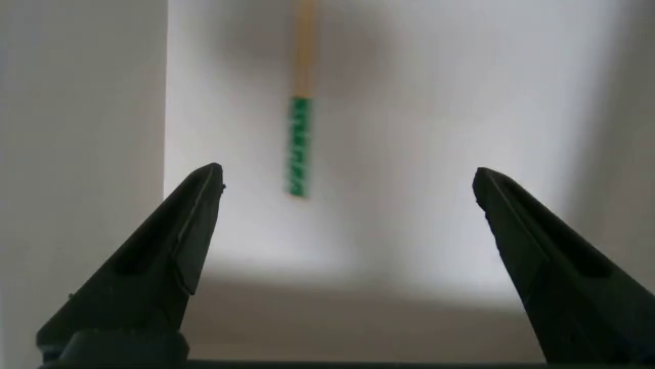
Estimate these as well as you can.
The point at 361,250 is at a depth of 10.7 inches.
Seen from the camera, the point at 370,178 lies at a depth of 10.2 inches.
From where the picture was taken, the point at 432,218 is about 10.5 inches away.
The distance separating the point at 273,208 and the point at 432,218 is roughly 4.9 inches.
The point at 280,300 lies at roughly 11.0 inches from the camera.
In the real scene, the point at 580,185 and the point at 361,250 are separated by 6.7 inches, point to point.
